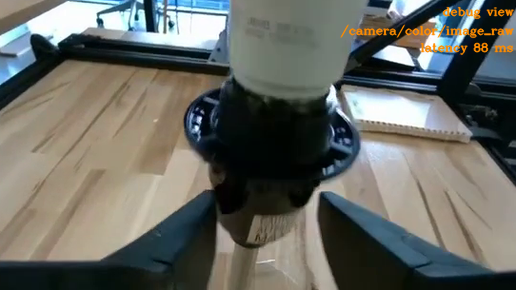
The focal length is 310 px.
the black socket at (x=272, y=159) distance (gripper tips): 0.03 metres.
